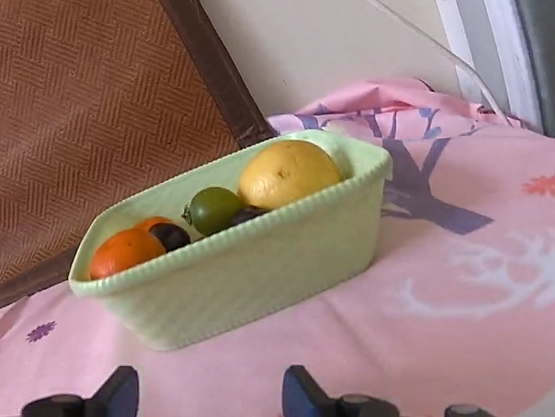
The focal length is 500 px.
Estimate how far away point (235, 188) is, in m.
0.368
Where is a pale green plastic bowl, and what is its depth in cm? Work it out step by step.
Position in the image: (239, 274)
Edge pixels: (94, 298), (386, 178)
Size in pixels = √((386 - 94)² + (298 - 178)²) = 316 px
Real size ≈ 14.4 cm
Distance from the camera = focal length × real size / size in pixels = 500 × 14.4 / 316 = 22.8 cm
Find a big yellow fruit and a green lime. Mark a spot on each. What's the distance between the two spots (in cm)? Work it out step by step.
Big yellow fruit: at (295, 169), depth ≈ 26.5 cm
Green lime: at (210, 212), depth ≈ 27.3 cm
Difference across the image ≈ 5.1 cm
Depth difference = 27.3 - 26.5 = 0.8 cm
Straight-line distance = √(difference across the image² + depth difference²) = √(5.1² + 0.8²) = 5.2 cm
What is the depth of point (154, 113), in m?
0.478
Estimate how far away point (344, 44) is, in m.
0.487
